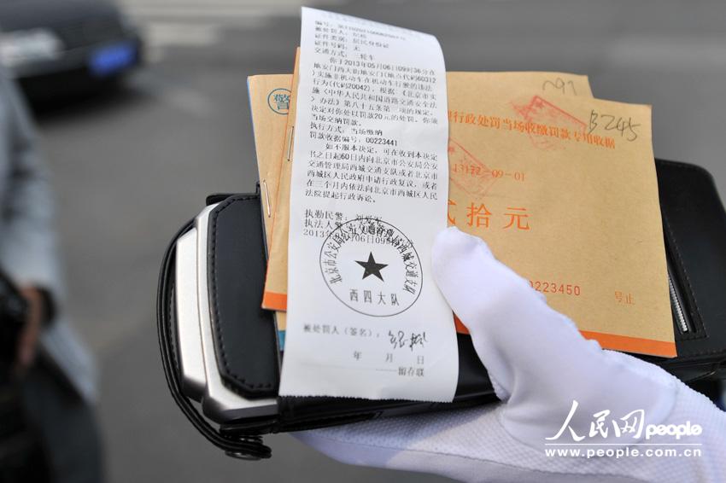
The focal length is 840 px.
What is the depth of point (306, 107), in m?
0.301
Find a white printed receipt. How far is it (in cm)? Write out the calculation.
Location: (368, 217)
Opposite edges: (368, 22), (368, 398)
Size in the image = 398 - 22 = 376 px
Physical size ≈ 13.2 cm
Distance = focal length · physical size / size in the image = 840 · 13.2 / 376 = 29.5 cm
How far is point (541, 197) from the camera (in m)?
0.313
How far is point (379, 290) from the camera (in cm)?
28.8
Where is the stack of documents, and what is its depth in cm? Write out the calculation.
Location: (494, 194)
Opposite edges: (261, 173), (661, 231)
Size in the image = √((661 - 261)² + (231 - 173)²) = 404 px
Physical size ≈ 14.9 cm
Distance = focal length · physical size / size in the image = 840 · 14.9 / 404 = 31.0 cm
